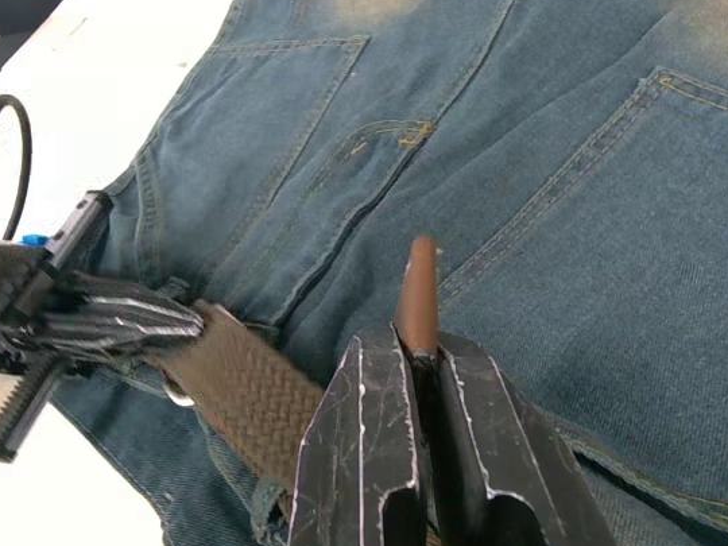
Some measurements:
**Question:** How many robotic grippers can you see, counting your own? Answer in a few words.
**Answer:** Two grippers

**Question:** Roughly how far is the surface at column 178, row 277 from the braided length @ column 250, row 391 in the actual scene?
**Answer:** 4.7 inches

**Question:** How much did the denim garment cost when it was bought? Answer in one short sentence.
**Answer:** I can't tell from the photo what the garment cost.

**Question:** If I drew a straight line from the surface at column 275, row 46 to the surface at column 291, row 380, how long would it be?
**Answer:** 10.7 inches

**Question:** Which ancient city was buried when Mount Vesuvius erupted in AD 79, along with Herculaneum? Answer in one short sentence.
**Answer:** Pompeii was buried in that eruption.

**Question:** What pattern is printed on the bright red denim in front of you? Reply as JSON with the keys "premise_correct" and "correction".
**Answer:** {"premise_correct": false, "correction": "The denim is faded blue, not bright red, and has no printed pattern."}

